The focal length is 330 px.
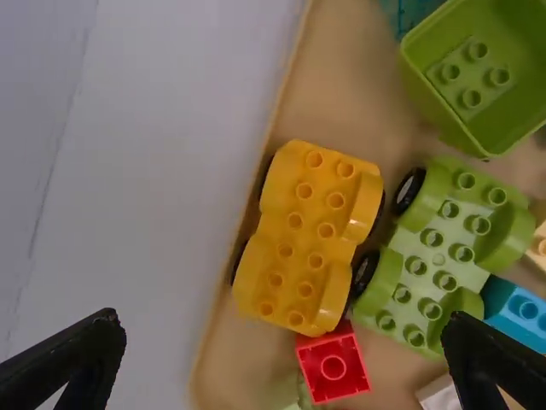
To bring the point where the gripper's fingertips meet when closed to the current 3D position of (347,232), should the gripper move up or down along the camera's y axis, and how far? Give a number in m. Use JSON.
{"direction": "up", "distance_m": 0.022}

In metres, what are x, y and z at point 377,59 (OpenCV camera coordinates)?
(0.055, -0.084, 0.188)

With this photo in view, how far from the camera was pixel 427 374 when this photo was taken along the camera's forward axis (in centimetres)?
19.1

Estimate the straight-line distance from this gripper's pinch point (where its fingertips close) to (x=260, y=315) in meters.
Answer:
0.084

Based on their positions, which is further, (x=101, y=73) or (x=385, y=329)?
(x=101, y=73)

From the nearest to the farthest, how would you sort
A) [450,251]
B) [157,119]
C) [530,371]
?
1. [530,371]
2. [450,251]
3. [157,119]

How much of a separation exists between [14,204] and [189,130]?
12.6 centimetres

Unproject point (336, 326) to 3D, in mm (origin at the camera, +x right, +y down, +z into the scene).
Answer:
(30, 64, 180)

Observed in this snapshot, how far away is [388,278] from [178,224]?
0.408 ft

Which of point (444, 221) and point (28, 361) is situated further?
point (444, 221)

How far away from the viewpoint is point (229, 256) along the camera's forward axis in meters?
0.191

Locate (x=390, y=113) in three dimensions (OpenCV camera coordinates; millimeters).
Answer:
(62, -54, 188)

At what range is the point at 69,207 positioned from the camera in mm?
209

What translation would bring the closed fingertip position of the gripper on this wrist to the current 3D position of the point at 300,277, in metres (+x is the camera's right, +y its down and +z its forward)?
(0.010, 0.001, 0.079)

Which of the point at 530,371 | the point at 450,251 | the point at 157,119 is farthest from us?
the point at 157,119

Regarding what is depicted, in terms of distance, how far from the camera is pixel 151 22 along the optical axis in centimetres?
19.9

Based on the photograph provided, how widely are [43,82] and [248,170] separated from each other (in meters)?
0.142

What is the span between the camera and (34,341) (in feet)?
0.710

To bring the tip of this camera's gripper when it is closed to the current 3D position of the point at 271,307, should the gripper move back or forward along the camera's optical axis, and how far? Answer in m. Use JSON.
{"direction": "forward", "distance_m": 0.081}

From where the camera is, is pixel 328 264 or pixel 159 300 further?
pixel 159 300

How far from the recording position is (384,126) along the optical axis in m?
0.189

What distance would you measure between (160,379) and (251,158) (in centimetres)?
15.0

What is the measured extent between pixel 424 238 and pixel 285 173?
0.254ft

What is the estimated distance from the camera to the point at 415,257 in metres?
0.170

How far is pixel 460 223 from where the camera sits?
0.167 metres

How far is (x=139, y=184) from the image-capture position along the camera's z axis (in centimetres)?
20.4

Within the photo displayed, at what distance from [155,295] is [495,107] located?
215 mm
